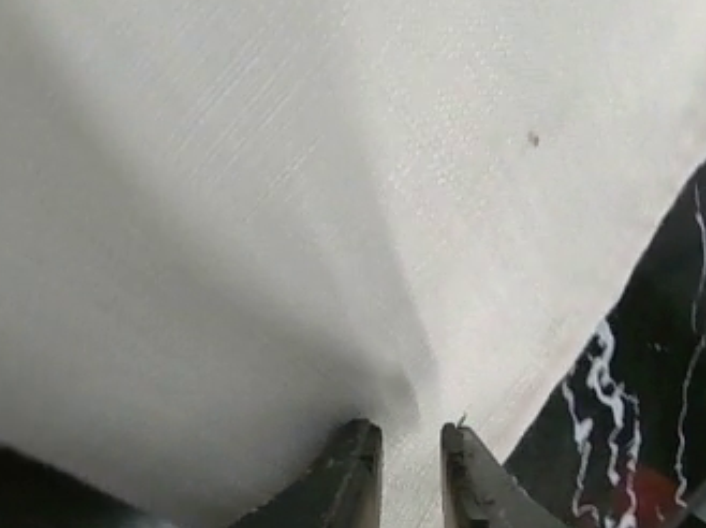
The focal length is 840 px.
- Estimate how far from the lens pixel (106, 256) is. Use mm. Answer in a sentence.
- By my estimate, pixel (106, 256) is 102 mm from the camera.
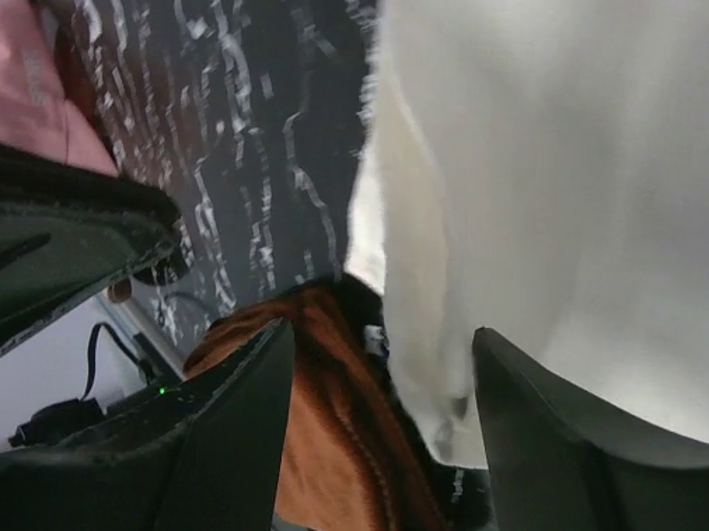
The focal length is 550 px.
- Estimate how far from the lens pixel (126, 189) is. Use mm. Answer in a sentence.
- By my estimate, pixel (126, 189) is 182 mm from the camera.
